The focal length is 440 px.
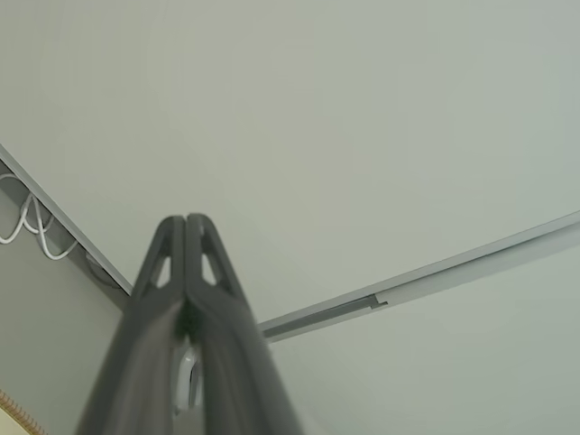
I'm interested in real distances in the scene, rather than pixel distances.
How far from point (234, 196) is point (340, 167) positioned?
0.180 m

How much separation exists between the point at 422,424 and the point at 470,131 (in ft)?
2.601

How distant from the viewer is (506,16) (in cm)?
63.9

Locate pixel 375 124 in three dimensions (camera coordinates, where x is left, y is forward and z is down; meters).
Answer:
(-0.129, 0.709, -0.145)

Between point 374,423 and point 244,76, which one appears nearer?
point 244,76

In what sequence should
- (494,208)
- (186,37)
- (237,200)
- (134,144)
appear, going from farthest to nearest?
(494,208), (237,200), (134,144), (186,37)

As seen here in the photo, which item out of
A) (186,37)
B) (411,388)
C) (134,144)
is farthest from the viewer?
(411,388)

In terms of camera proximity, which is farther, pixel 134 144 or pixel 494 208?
pixel 494 208

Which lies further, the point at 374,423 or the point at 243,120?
the point at 374,423

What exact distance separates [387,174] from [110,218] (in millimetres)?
483

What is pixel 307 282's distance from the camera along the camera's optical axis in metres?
0.895

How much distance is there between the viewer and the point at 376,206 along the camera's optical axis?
802 millimetres

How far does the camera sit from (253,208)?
77.8cm

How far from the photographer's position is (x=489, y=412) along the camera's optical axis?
3.849 ft

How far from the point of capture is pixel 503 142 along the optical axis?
0.755 metres

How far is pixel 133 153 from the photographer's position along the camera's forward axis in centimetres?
68.5

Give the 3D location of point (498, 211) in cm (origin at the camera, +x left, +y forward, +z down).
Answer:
(-35.1, 83.6, -1.2)

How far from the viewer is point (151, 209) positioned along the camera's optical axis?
29.58 inches

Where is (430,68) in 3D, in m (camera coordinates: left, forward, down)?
(-0.198, 0.669, -0.215)

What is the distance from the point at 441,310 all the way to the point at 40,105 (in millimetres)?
844

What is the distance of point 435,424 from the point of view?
47.02 inches

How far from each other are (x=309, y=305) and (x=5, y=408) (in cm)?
61.7

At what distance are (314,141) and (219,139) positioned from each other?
0.150m
